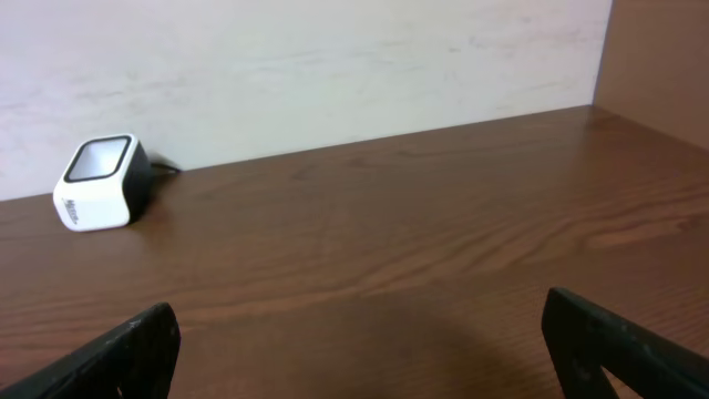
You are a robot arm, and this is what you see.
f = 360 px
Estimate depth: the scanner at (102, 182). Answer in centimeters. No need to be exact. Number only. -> 43
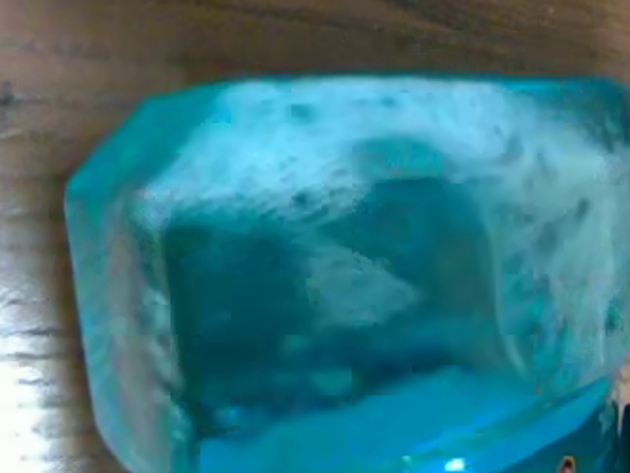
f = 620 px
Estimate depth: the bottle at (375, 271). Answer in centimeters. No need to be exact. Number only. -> 7
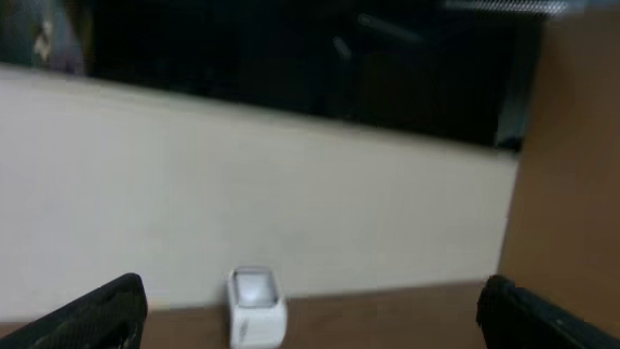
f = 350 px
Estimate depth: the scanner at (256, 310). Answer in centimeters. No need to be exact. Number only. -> 56
